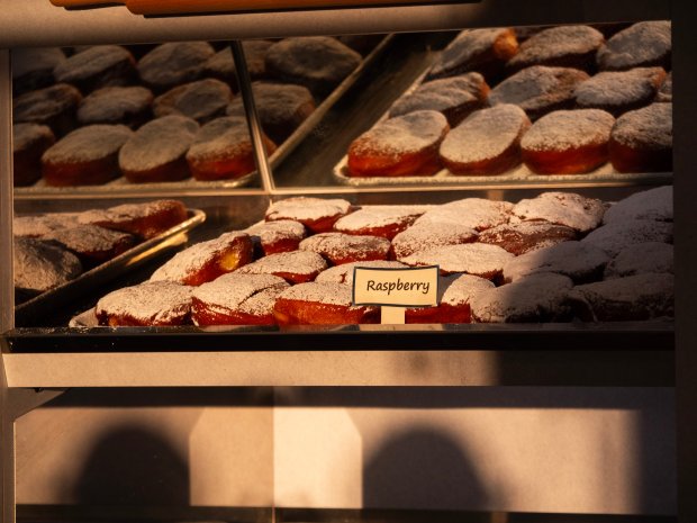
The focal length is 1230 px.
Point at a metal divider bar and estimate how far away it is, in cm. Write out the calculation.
Position in the image: (252, 116)
Opposite edges: (235, 41), (269, 191)
Apparent span = sqrt((269 - 235)^2 + (191 - 41)^2) = 154 px
Physical span ≈ 17.4 cm
Distance from the camera = focal length * physical span / apparent span = 1230 * 17.4 / 154 = 139.0 cm
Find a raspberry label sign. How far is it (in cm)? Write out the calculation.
Position in the image: (396, 289)
Opposite edges: (353, 290), (437, 288)
Apparent span = sqrt((437 - 353)^2 + (290 - 288)^2) = 84 px
Physical span ≈ 6.9 cm
Distance from the camera = focal length * physical span / apparent span = 1230 * 6.9 / 84 = 101.0 cm
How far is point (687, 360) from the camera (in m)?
0.91
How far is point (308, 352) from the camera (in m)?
0.97
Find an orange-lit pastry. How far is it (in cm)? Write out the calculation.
Position in the image: (463, 259)
Opposite edges: (403, 258), (510, 259)
Apparent span = sqrt((510 - 403)^2 + (259 - 258)^2) = 107 px
Physical span ≈ 9.7 cm
Distance from the camera = focal length * physical span / apparent span = 1230 * 9.7 / 107 = 111.5 cm
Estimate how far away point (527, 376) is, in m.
0.95
